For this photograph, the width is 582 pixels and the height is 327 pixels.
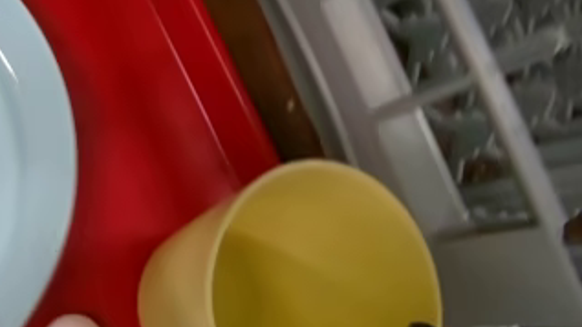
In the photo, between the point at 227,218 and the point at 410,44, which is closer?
the point at 227,218

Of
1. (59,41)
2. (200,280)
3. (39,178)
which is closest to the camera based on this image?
(200,280)

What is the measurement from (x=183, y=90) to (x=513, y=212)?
0.13 metres

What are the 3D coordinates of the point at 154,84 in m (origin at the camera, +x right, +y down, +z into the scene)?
(-0.056, -0.032, 0.237)

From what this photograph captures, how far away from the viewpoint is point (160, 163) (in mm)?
231

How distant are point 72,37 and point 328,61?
10.1 centimetres

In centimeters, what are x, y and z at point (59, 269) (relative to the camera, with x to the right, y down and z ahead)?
(-8.2, 3.8, 20.2)

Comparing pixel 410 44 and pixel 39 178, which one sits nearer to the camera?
pixel 39 178

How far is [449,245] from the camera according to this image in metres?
0.23

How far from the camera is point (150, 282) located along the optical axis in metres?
0.20

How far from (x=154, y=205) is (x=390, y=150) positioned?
0.302ft

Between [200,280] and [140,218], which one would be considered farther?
[140,218]

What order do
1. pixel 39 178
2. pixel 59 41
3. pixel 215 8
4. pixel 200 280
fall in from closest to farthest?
1. pixel 200 280
2. pixel 39 178
3. pixel 59 41
4. pixel 215 8

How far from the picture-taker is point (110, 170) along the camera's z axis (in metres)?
0.22

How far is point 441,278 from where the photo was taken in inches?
9.19

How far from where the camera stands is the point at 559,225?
0.645 feet

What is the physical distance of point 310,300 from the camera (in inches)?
8.33

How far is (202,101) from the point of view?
9.69 inches

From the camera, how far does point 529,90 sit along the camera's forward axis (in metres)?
0.33

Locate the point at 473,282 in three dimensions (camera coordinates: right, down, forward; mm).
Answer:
(64, 42, 224)

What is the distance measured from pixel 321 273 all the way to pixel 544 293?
0.07 m

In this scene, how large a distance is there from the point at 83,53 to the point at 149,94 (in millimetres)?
30

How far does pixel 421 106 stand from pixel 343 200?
5.7 cm
